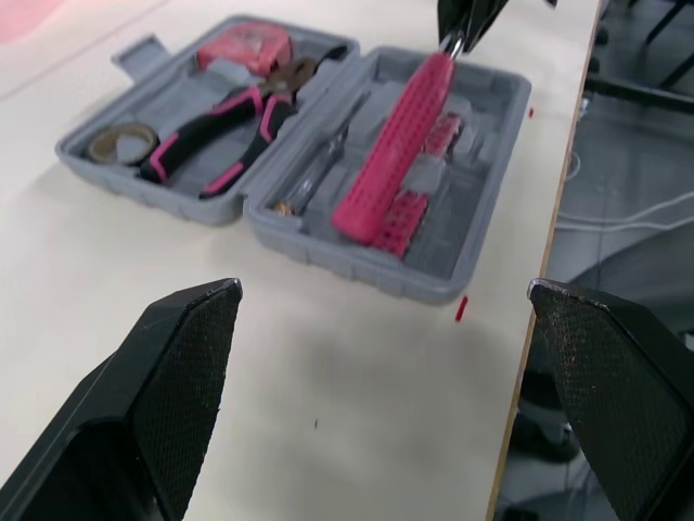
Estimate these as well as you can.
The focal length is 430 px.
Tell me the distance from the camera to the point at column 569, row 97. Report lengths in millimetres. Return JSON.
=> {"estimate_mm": 326}
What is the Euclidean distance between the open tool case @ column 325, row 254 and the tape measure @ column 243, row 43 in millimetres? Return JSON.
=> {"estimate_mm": 213}
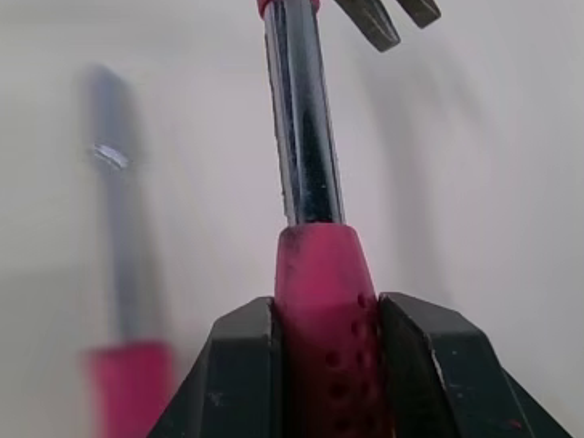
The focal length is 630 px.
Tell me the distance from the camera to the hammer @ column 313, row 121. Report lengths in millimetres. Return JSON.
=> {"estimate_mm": 101}
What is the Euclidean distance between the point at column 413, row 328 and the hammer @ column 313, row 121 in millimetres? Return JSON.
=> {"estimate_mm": 38}
